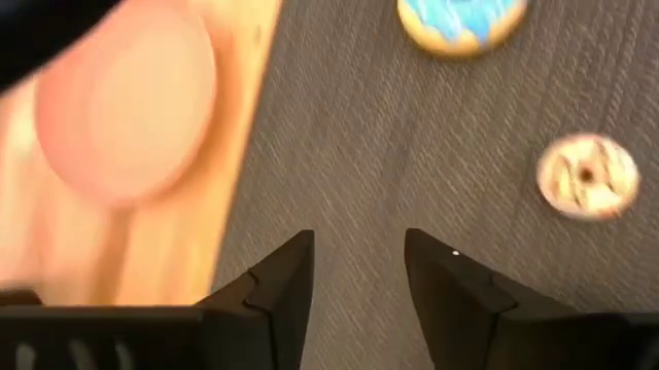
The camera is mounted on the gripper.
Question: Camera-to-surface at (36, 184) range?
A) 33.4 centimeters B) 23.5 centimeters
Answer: A) 33.4 centimeters

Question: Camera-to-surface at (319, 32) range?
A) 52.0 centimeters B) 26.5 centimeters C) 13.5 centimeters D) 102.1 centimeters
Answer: B) 26.5 centimeters

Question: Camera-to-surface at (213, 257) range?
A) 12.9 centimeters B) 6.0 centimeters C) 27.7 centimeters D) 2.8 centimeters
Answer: C) 27.7 centimeters

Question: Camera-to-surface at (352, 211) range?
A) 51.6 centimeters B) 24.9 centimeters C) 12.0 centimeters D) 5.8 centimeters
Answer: B) 24.9 centimeters

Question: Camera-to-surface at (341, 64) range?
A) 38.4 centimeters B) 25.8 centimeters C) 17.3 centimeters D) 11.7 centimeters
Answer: B) 25.8 centimeters

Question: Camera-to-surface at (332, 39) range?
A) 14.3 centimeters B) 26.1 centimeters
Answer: B) 26.1 centimeters

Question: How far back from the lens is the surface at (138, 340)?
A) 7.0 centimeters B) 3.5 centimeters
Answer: B) 3.5 centimeters

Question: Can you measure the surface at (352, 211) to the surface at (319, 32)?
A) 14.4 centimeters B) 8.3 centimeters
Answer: A) 14.4 centimeters

